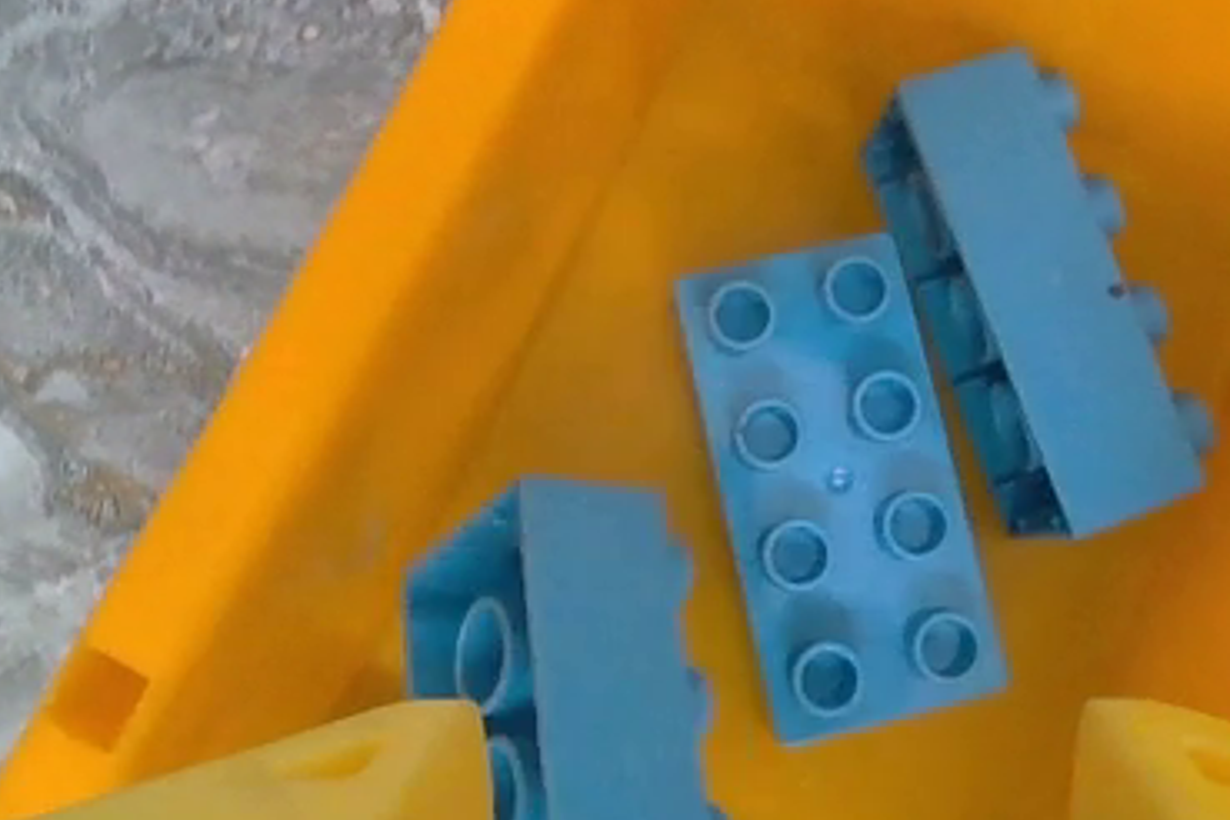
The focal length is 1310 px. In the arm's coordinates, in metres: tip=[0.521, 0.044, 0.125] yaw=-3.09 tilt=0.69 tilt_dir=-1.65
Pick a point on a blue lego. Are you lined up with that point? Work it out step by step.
Blue lego: pixel (598, 781)
Where the gripper would land if it went straight down: (709, 684)
Error right in the image ~ -0.013 m
Error up in the image ~ -0.003 m
Image right, in the arm's axes = (cos(yaw), sin(yaw)) = (cos(-3.09), sin(-3.09)) = (-0.999, -0.052)
Image up, in the arm's axes = (-sin(yaw), cos(yaw)) = (0.052, -0.999)
Move = error right * image right + error up * image up = -0.013 * (-0.999, -0.052) + (-0.003) * (0.052, -0.999) = (0.013, 0.004) m
Goal = tip + move = (0.521, 0.044) + (0.013, 0.004) = (0.534, 0.048) m
Length of the move = sqrt(0.013**2 + 0.004**2) = 0.014 m
Lined up (within 0.02 m)? 0.014 < 0.02, so yes
